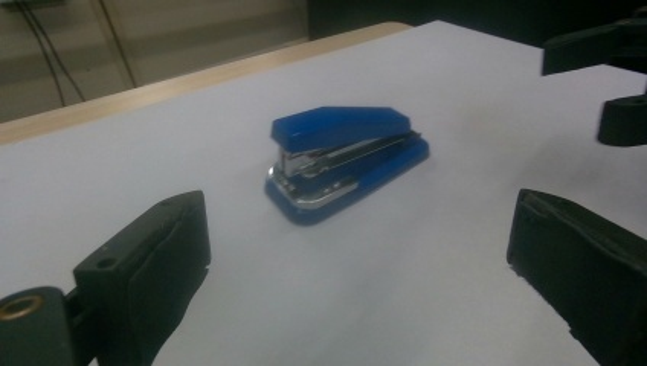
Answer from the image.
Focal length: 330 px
Measured end to end, the stapler seen at (348, 147) is approximately 0.12 m.
The estimated width of the stapler seen at (348, 147) is 0.07 m.
In this image, the depth of the stapler seen at (348, 147) is roughly 0.24 m.
